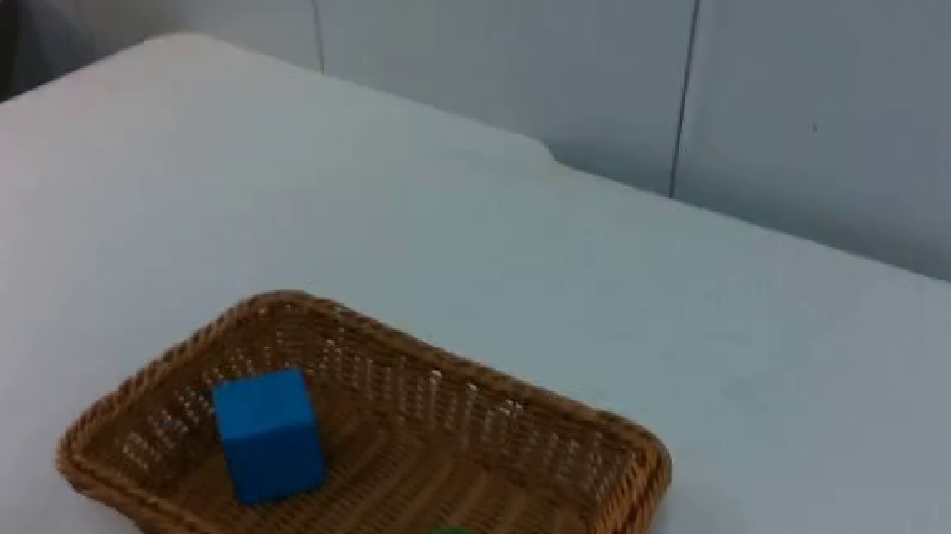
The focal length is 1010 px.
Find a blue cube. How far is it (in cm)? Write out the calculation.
Pixel: (266, 420)
Endpoints: (256, 377), (283, 497)
Size in the image = √((283 - 256)² + (497 - 377)²) = 123 px
Physical size ≈ 7.0 cm
Distance from the camera = focal length × physical size / size in the image = 1010 × 7.0 / 123 = 57.5 cm
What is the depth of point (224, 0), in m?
1.073
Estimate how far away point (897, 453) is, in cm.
61.9
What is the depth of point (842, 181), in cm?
79.7
